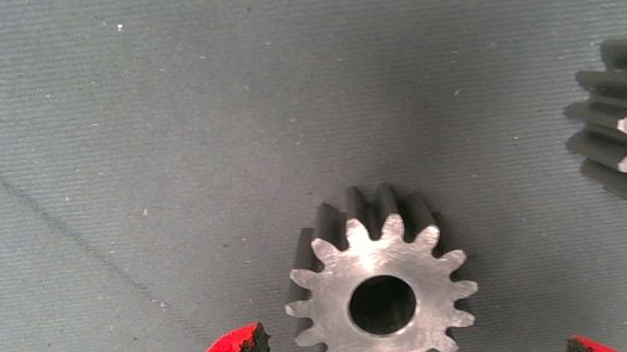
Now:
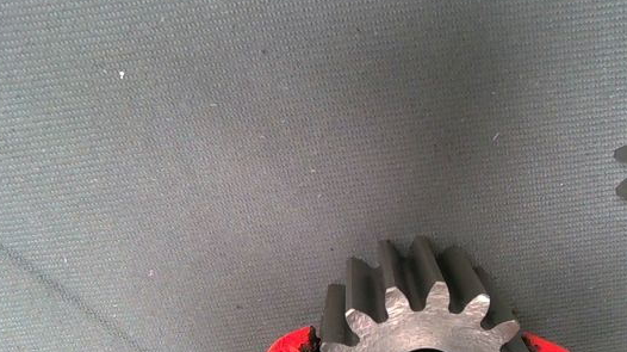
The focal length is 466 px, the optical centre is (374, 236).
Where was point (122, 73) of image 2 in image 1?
[120, 26]
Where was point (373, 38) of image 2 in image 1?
out of view
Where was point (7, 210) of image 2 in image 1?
[14, 151]
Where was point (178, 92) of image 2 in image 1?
[171, 45]
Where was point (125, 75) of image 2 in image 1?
[123, 28]
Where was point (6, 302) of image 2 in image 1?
[12, 238]
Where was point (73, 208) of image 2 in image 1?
[74, 150]
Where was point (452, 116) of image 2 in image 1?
[417, 72]
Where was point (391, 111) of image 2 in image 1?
[363, 67]
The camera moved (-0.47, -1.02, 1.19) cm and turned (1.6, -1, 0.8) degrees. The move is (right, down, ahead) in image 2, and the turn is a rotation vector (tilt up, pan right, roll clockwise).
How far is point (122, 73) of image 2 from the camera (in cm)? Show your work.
In image 1: (120, 26)
Lens distortion: small
Corrected for the turn = (120, 26) rotated by (-1.6, 1, -0.8) degrees = (131, 47)
Parallax in y = 47 - 73 = -26 px
Pixels from centre = 47 - 236 = -189 px
Depth = (focal length * move down - pixels from centre * move ahead) / parallax = (466 * (-1.02) - (-189) * 1.19) / (-26) = (-475.32 - (-224.91)) / (-26) = -250.41 / (-26) = 9.6 cm
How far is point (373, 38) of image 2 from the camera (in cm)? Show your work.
In image 1: out of view, so can't triangulate
Estimated depth ~ 9.1 cm
